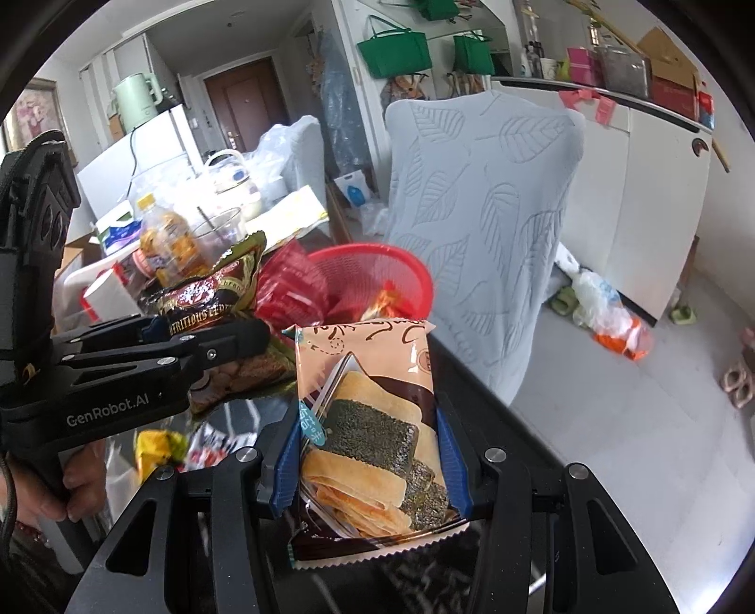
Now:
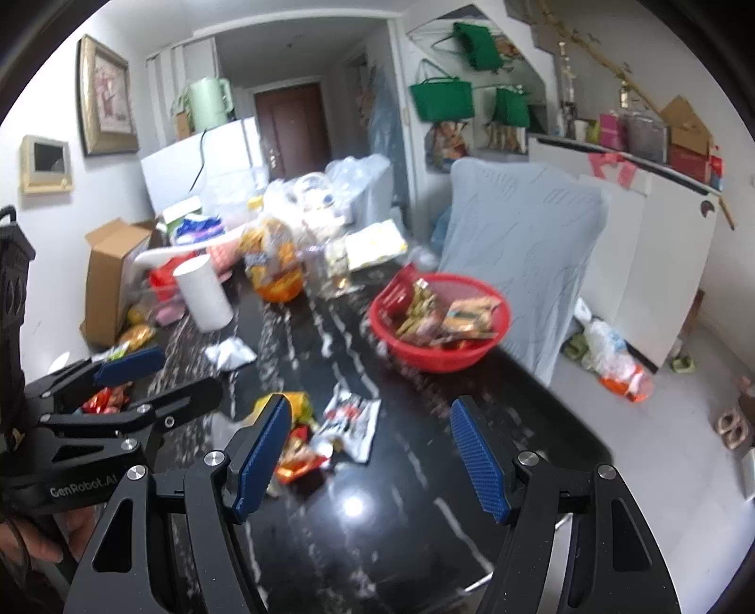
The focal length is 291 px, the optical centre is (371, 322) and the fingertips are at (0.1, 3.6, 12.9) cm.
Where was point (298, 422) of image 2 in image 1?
[174, 462]
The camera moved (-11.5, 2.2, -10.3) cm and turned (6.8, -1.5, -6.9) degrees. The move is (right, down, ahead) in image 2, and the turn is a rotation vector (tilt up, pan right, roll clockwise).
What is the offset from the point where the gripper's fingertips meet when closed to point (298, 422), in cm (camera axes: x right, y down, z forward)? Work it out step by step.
Match in image 1: (174, 462)
Lens distortion: too large to triangulate
Depth ≈ 29.8 cm
Right of the camera ≈ -8.0 cm
Down from the camera ≈ 10.9 cm
Offset = (right, down, depth) - fingertips = (-8.0, 10.9, 29.8) - (0.1, 3.6, 12.9) = (-8.1, 7.3, 16.9) cm
Between the fingers? no
